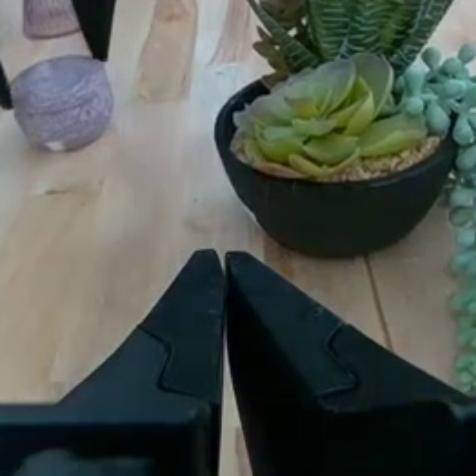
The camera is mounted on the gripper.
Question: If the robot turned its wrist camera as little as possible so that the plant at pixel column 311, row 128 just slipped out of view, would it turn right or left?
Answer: left

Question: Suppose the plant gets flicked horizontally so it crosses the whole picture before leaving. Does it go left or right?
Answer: left

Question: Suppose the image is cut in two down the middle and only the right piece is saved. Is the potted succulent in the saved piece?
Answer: yes

